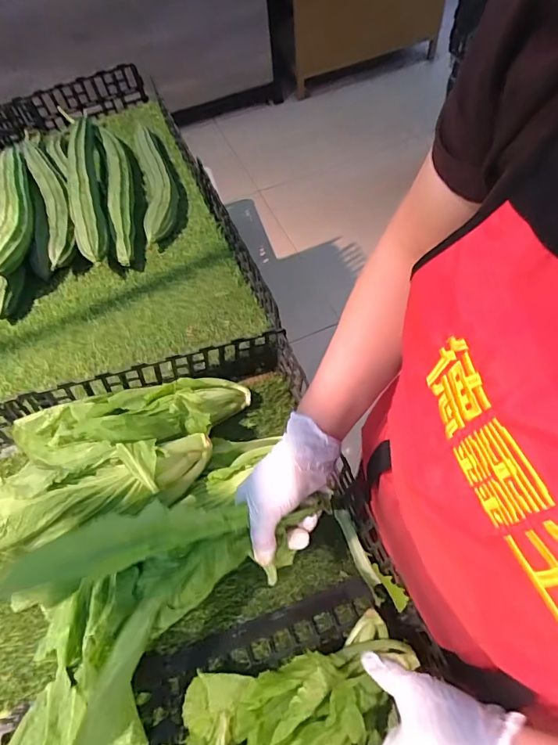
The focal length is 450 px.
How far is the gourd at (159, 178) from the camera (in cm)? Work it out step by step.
Endpoints: (142, 125), (156, 245)
Physical span ≈ 21.3 cm
Span in pixels = √((156 − 142)² + (245 − 125)²) = 121 px
Distance = focal length × physical span ÷ span in pixels = 450 × 21.3 ÷ 121 = 79.2 cm
